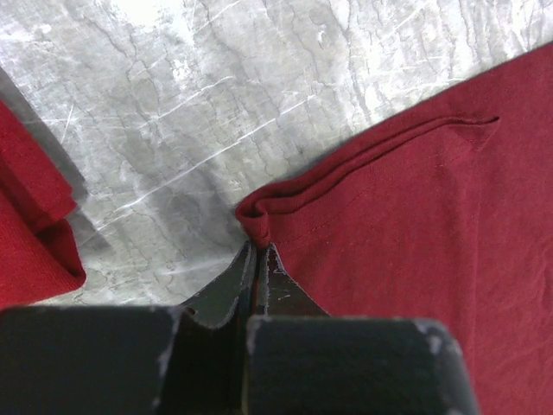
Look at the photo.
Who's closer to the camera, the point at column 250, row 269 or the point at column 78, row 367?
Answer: the point at column 78, row 367
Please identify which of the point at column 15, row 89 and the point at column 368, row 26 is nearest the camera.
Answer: the point at column 15, row 89
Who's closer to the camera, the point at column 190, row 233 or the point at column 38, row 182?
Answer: the point at column 38, row 182
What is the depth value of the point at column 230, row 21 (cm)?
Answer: approximately 11.7 cm
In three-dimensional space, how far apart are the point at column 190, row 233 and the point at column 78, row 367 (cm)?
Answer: approximately 11.3 cm
